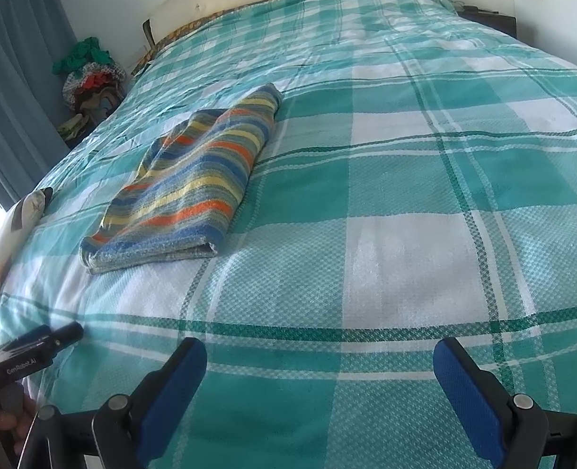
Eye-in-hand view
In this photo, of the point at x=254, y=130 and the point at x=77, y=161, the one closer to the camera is the point at x=254, y=130.
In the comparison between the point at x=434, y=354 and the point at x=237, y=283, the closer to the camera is the point at x=434, y=354.
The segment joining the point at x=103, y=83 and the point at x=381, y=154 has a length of 239 centimeters.
